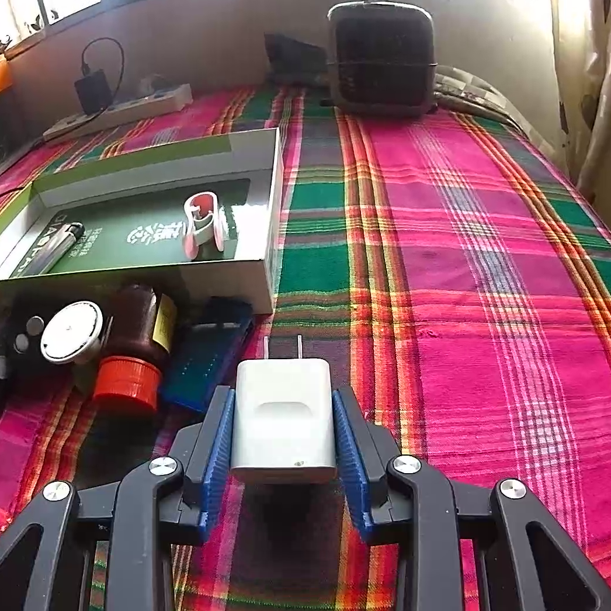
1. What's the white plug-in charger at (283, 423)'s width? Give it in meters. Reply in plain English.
Measured across, the white plug-in charger at (283, 423) comes to 0.031 m.
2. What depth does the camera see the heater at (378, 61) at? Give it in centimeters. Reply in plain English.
The heater at (378, 61) is at a depth of 29.8 cm.
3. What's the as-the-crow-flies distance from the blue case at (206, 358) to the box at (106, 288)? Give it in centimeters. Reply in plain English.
Measured in 3D, the distance from the blue case at (206, 358) to the box at (106, 288) is 6.5 cm.
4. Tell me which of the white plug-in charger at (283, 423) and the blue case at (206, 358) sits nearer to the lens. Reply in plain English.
Of the white plug-in charger at (283, 423) and the blue case at (206, 358), the lower depth value goes to the white plug-in charger.
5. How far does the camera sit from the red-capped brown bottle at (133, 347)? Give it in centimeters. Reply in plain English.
From the lens, the red-capped brown bottle at (133, 347) is about 13.5 cm away.
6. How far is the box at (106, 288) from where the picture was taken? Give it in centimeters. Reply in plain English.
From the lens, the box at (106, 288) is about 16.3 cm away.
